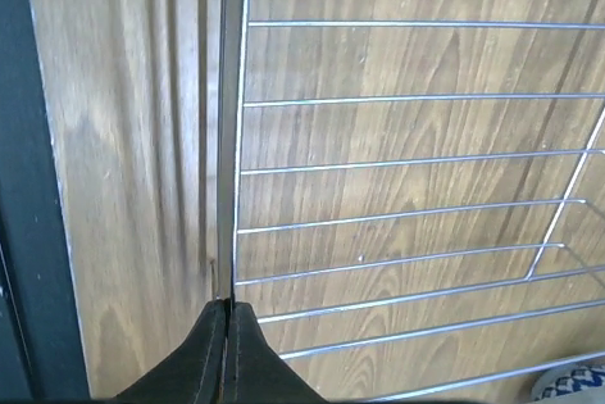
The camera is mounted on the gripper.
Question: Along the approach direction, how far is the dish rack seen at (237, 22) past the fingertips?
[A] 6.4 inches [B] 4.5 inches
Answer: B

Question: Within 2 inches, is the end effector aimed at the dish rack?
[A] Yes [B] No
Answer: A

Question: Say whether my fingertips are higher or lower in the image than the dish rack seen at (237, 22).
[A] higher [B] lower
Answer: B

